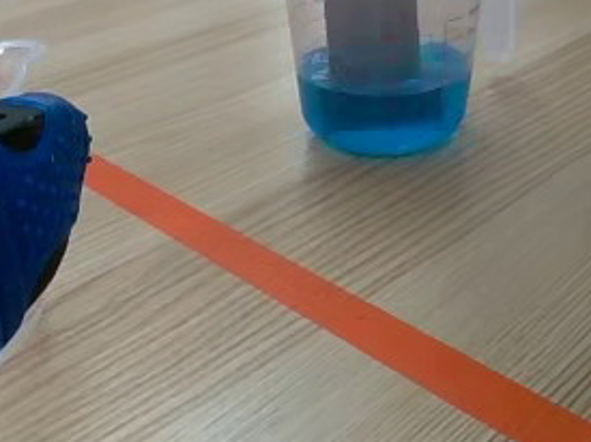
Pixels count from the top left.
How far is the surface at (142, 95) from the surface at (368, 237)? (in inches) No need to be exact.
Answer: Approximately 7 in
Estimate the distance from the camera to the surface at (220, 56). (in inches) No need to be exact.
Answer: Approximately 20 in
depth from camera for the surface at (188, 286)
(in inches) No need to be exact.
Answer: Approximately 12 in
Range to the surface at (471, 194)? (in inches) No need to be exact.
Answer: Approximately 14 in
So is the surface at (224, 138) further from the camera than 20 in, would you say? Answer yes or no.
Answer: No
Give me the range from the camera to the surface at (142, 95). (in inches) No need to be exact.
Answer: Approximately 18 in
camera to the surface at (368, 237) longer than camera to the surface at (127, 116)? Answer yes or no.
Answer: No
